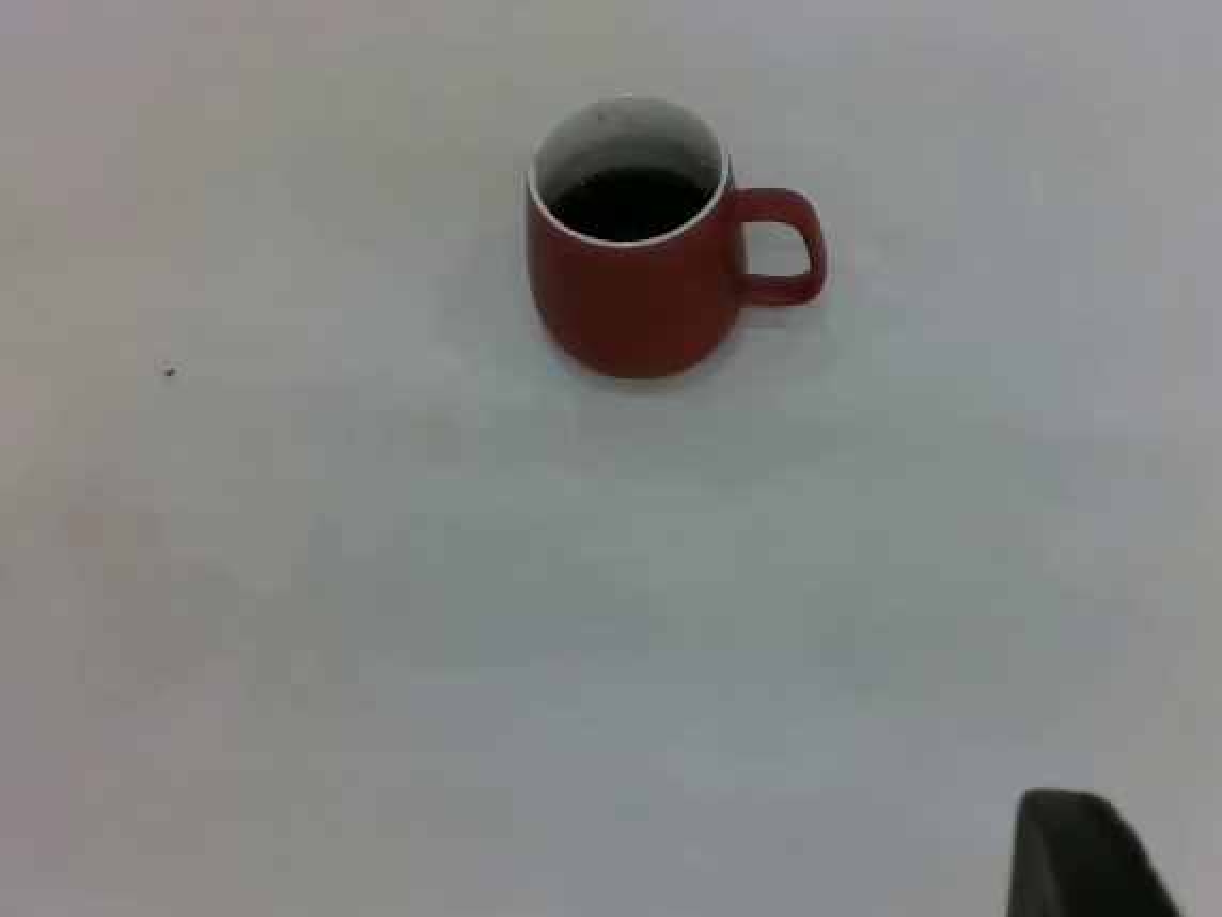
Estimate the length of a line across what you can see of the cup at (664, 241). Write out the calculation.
True span ≈ 11.3 cm
Opposite edges: (591, 106), (720, 342)
Apparent span = sqrt((720 - 591)^2 + (342 - 106)^2) = 269 px
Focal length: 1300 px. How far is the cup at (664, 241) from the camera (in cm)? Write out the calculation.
Distance from the camera = focal length * true span / apparent span = 1300 * 11.3 / 269 = 54.6 cm
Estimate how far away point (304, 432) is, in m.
0.57
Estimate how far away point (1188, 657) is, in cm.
51.5
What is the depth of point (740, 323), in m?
0.60
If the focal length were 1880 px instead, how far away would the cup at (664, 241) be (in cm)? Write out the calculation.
Distance from the camera = focal length * true span / apparent span = 1880 * 11.3 / 269 = 79.0 cm
